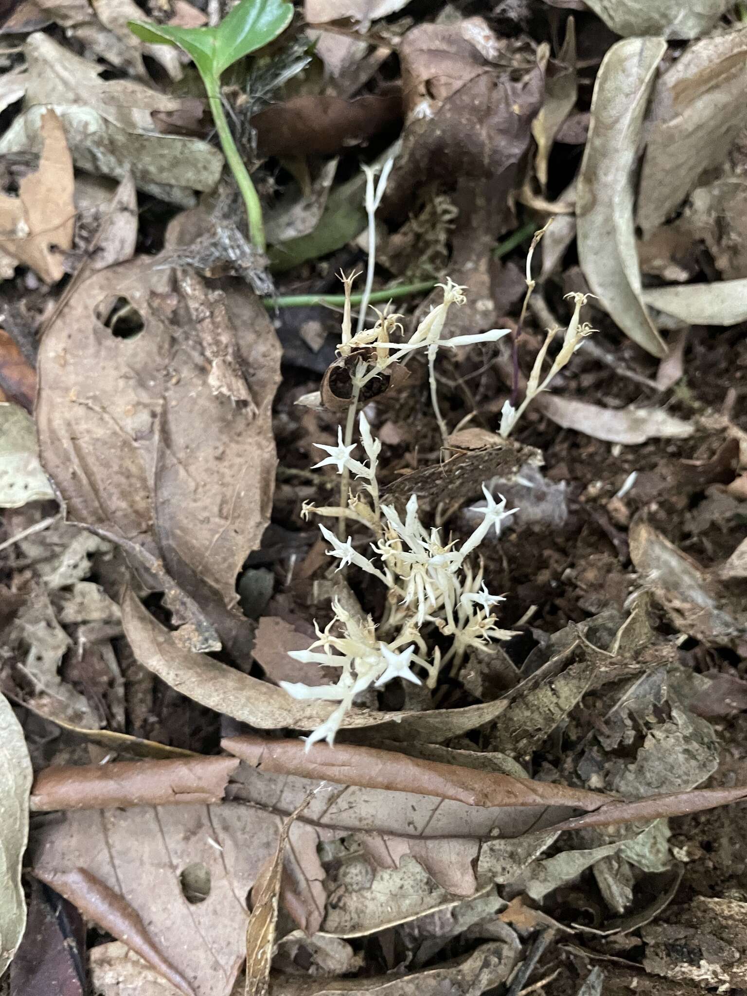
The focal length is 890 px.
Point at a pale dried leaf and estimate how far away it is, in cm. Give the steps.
Pixel: (162, 423)
Opposite edges: (112, 268), (216, 624)
Span in pixels = sqrt((216 - 112)^2 + (624 - 268)^2) = 371 px
Real span: about 8.4 cm
Distance from the camera = focal length * real span / span in pixels = 890 * 8.4 / 371 = 20.2 cm
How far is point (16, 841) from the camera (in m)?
0.182
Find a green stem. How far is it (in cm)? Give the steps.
Pixel: (390, 290)
Opposite edges: (267, 308), (532, 234)
Span in pixels = sqrt((532 - 267)^2 + (308 - 234)^2) = 275 px
Real span: about 6.7 cm
Distance from the camera = focal length * real span / span in pixels = 890 * 6.7 / 275 = 21.7 cm
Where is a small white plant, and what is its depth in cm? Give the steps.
Pixel: (409, 591)
Opposite edges: (332, 740), (362, 411)
Span in pixels = sqrt((362 - 332)^2 + (740 - 411)^2) = 330 px
Real span: about 6.2 cm
Distance from the camera = focal length * real span / span in pixels = 890 * 6.2 / 330 = 16.7 cm
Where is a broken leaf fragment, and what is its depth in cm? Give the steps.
Pixel: (617, 187)
Opposite edges: (614, 322), (624, 41)
Span in pixels = sqrt((624 - 614)^2 + (322 - 41)^2) = 281 px
Real span: about 6.7 cm
Distance from the camera = focal length * real span / span in pixels = 890 * 6.7 / 281 = 21.2 cm
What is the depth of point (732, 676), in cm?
18.9
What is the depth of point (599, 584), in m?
0.198
